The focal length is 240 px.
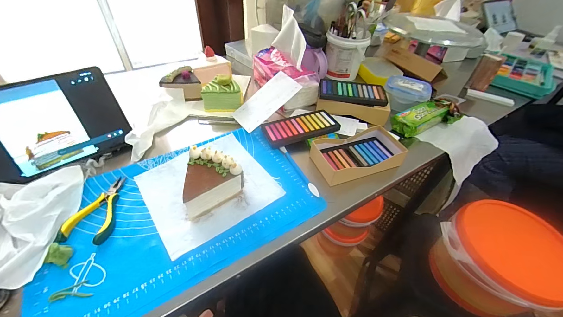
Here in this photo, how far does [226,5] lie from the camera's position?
842 mm

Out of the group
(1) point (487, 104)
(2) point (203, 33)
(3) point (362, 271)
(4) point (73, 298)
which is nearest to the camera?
(4) point (73, 298)

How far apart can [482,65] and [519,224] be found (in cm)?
44.5

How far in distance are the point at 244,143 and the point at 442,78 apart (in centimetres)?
61.5

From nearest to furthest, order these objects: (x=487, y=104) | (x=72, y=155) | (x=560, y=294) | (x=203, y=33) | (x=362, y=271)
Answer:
1. (x=72, y=155)
2. (x=560, y=294)
3. (x=487, y=104)
4. (x=203, y=33)
5. (x=362, y=271)

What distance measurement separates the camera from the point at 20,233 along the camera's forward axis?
314 millimetres

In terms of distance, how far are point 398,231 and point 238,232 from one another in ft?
2.469

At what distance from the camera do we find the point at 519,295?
0.456 m

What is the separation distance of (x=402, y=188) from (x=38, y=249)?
146.4 centimetres

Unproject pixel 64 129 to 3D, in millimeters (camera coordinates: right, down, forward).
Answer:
(-378, -50, 417)

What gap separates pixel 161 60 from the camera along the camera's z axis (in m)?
1.841

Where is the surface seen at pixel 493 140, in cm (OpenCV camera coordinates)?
(51.6, -4.4, 58.4)

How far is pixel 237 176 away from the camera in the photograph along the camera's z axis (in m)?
0.374

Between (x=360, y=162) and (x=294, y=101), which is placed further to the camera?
(x=294, y=101)

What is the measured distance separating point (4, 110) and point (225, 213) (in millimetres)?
383

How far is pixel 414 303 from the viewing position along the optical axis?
1.962 feet

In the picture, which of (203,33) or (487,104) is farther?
(203,33)

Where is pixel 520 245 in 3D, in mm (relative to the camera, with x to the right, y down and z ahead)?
(641, 234, 641)

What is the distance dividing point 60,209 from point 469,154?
30.99 inches

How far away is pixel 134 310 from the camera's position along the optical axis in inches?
11.18

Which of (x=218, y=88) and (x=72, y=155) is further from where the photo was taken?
(x=218, y=88)

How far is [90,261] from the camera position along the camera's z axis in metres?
0.317

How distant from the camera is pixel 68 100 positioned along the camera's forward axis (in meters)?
0.418
